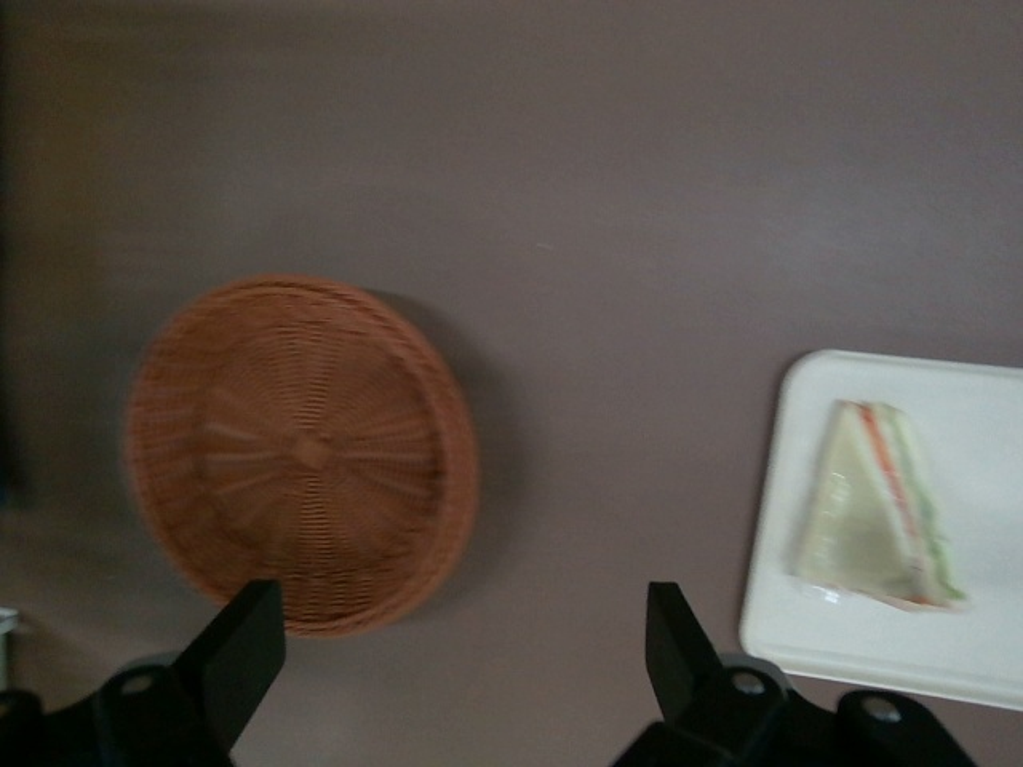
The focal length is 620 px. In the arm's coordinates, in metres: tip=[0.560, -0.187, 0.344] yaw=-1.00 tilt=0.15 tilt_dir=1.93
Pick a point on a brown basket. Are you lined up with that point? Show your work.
Brown basket: pixel (304, 446)
Spot straight below the gripper: (559, 399)
Gap right in the picture ~ -0.214 m
Gap up in the picture ~ -0.039 m
Picture right, in the arm's axes = (cos(yaw), sin(yaw)) = (cos(-1.00), sin(-1.00)) = (0.540, -0.841)
Picture up, in the arm's axes = (-sin(yaw), cos(yaw)) = (0.841, 0.540)
Move = gap right * picture right + gap up * picture up = -0.214 * (0.540, -0.841) + (-0.039) * (0.841, 0.540) = (-0.148, 0.159) m
Goal = tip + move = (0.560, -0.187) + (-0.148, 0.159) = (0.412, -0.028) m
Distance to move = sqrt((-0.148)**2 + 0.159**2) = 0.217 m
Lined up (within 0.02 m)? 0.217 >= 0.02, so no
